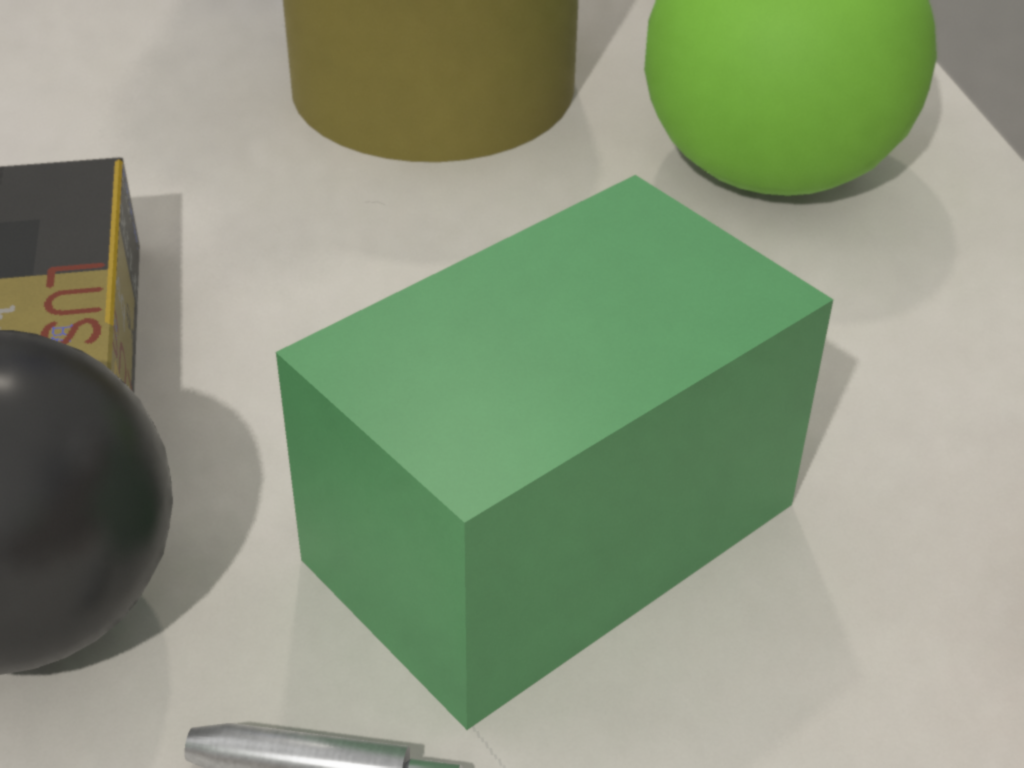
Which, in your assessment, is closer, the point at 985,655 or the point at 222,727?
the point at 222,727

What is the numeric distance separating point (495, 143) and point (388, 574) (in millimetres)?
188

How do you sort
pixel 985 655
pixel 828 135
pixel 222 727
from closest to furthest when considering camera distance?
pixel 222 727
pixel 985 655
pixel 828 135

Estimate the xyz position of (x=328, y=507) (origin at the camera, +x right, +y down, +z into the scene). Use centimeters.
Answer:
(-3.7, 2.5, 29.7)

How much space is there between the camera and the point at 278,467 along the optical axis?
34.4 cm

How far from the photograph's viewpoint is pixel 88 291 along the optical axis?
34.4cm

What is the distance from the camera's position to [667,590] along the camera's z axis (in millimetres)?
318

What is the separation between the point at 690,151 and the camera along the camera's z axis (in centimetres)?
41.2

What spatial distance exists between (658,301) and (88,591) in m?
0.12

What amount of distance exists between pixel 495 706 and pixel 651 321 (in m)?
0.08

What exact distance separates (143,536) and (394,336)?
61mm

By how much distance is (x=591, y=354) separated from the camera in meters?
0.28

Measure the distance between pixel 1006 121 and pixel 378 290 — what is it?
1.71 metres

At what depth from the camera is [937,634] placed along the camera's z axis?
310 millimetres

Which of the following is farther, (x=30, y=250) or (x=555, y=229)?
(x=30, y=250)

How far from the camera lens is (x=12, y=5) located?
1.665 ft

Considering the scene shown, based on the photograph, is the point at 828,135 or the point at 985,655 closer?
the point at 985,655

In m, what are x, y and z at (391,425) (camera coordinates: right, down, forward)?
(-0.022, 0.008, 0.269)

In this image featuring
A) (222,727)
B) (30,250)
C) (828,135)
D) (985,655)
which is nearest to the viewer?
(222,727)

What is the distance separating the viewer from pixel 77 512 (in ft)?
0.87

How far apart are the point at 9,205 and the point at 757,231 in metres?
0.20

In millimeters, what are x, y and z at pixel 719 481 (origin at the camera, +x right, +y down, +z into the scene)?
(43, 20, 307)

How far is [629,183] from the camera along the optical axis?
1.073 feet
